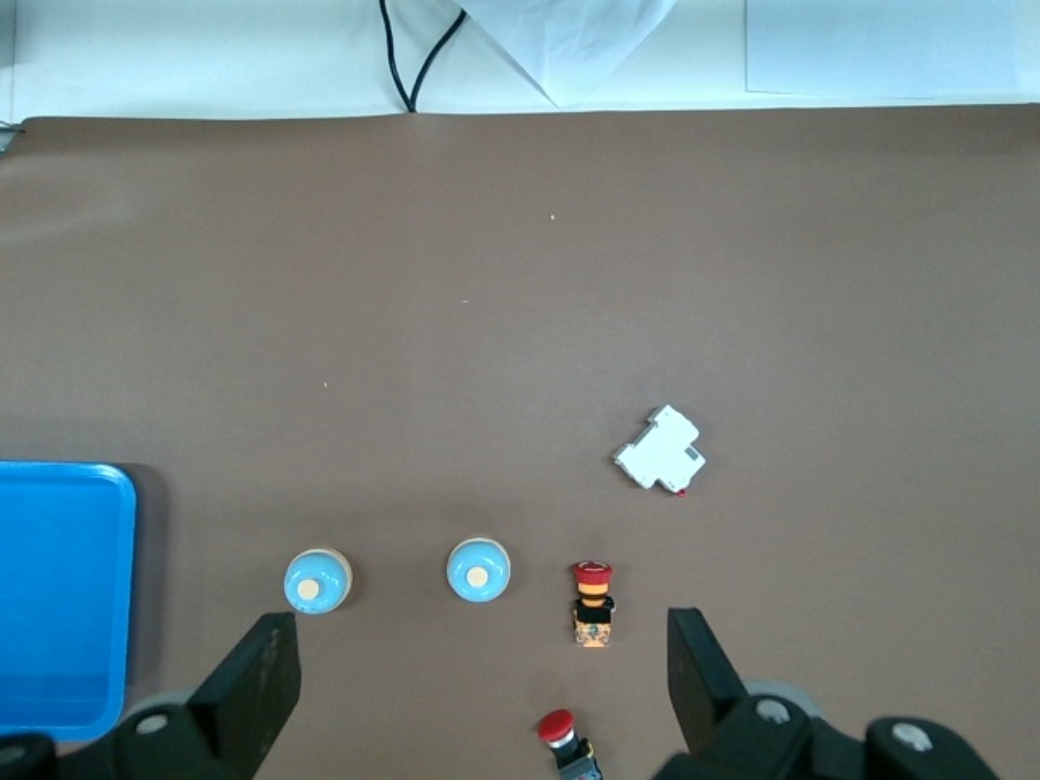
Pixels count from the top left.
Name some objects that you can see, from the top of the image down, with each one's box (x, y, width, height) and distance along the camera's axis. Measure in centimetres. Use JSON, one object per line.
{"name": "blue plastic tray", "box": [0, 462, 136, 279], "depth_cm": 63.2}
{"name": "blue round knob", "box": [447, 538, 63, 65], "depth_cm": 60.1}
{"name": "blue round knob", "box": [284, 549, 69, 65], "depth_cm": 59.7}
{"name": "toy figure", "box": [572, 561, 42, 87], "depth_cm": 61.4}

